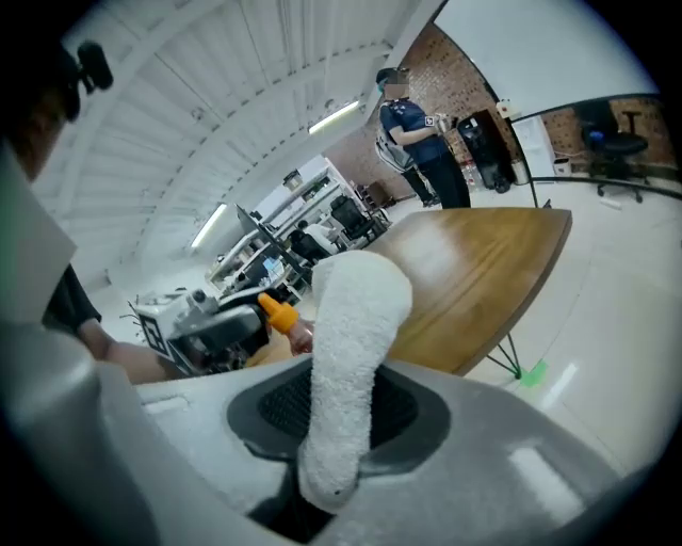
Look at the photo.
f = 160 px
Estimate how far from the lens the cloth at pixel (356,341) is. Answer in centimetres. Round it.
7 cm.
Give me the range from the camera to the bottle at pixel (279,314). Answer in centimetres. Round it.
16 cm.
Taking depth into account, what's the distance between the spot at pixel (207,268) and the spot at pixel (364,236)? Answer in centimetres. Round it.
387 cm.
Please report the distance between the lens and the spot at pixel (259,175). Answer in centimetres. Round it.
309 cm.
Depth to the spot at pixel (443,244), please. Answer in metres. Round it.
0.34 m.
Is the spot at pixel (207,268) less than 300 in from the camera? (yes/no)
Yes.
